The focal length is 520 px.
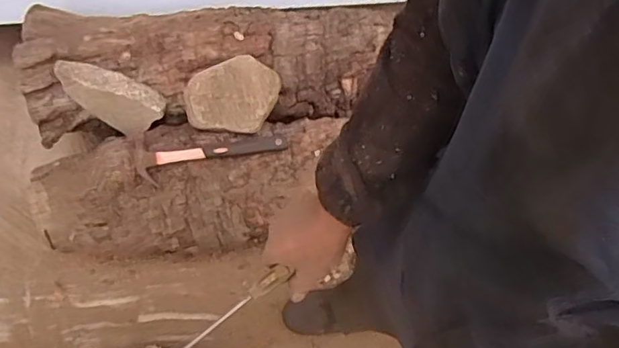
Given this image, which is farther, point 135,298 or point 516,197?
point 135,298

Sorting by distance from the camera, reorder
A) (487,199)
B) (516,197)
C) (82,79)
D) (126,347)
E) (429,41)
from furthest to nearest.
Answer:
(126,347), (82,79), (429,41), (487,199), (516,197)

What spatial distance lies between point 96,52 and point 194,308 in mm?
656

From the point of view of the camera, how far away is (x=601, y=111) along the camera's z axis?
204 mm

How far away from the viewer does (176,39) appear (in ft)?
4.01

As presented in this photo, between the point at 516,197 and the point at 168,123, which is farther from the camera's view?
the point at 168,123

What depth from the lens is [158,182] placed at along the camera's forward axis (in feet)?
3.70

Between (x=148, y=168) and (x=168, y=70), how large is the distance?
0.795ft

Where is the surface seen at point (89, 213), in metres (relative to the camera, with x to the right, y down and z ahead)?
(-0.481, 0.087, 1.140)

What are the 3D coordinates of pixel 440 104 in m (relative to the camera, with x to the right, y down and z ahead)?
(0.105, -0.056, 0.419)

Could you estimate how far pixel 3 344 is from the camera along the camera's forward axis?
123.7 cm

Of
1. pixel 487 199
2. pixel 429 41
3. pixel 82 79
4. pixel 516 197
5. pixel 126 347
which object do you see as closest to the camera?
pixel 516 197

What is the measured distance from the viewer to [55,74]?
115.0 centimetres

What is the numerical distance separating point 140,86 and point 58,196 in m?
0.30

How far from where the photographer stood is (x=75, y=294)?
4.202ft

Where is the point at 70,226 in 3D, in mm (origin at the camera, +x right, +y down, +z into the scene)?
(-529, 115, 1151)

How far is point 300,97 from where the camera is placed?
4.089ft

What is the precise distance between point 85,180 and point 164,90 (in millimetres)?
272

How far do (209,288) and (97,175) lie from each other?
1.316 ft

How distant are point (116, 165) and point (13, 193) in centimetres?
45.9

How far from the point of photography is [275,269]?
21.57 inches

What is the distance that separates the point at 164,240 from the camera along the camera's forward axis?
1.18 m
